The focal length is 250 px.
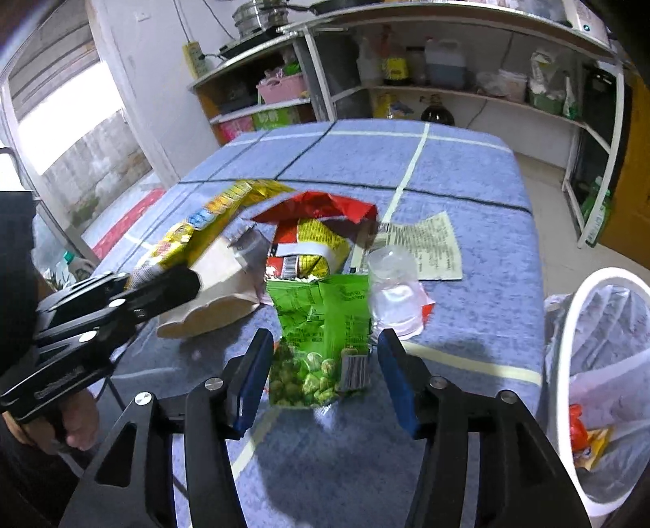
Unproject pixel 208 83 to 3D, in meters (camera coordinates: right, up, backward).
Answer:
(-0.590, 0.968, -0.904)

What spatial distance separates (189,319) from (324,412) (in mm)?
112

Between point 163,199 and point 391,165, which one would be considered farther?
point 163,199

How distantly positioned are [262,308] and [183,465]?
13.0cm

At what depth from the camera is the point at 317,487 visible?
0.306ft

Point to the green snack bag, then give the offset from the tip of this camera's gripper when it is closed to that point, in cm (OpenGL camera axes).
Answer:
(321, 337), offset (-0.2, 0.4, 0.7)

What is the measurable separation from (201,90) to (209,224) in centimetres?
135.0

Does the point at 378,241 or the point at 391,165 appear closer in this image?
the point at 378,241

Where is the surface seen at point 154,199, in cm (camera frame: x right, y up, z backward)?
(-147.4, 64.4, -175.5)

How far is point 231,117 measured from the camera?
1004 mm

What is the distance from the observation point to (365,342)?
0.423 feet

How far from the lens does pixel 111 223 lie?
1851mm

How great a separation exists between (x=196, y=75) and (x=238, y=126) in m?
0.391

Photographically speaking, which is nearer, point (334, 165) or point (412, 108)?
point (334, 165)

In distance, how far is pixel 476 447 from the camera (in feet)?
0.281

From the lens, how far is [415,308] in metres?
0.148

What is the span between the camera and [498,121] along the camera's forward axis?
754mm

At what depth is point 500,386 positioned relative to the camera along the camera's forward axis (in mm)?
101
